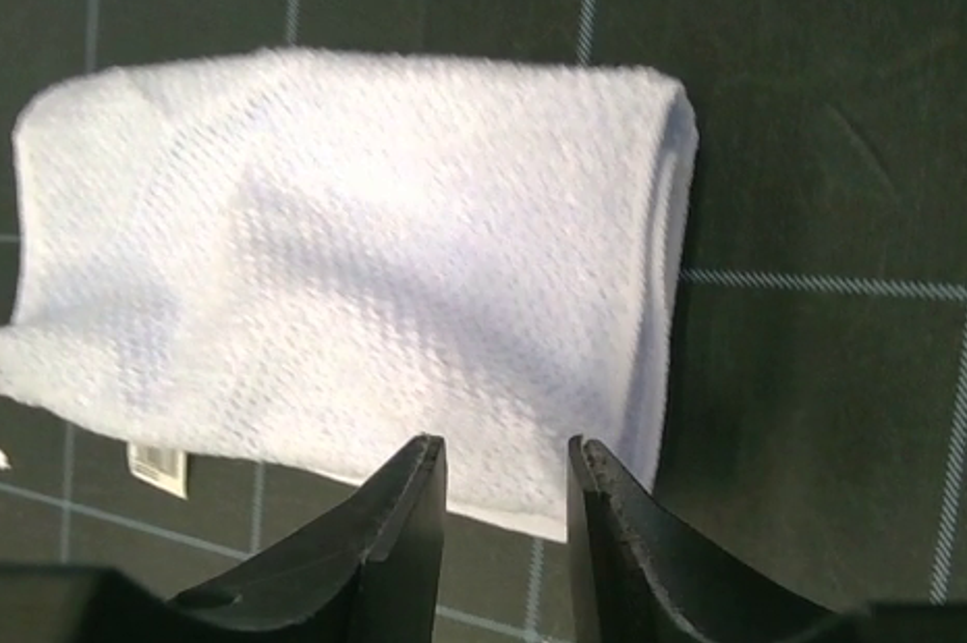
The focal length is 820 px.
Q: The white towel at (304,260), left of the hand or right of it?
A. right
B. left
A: B
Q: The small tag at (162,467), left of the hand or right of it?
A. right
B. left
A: B
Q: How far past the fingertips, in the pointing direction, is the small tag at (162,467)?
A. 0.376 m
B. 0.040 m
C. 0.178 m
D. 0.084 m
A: D
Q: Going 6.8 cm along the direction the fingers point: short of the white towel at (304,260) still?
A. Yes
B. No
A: A
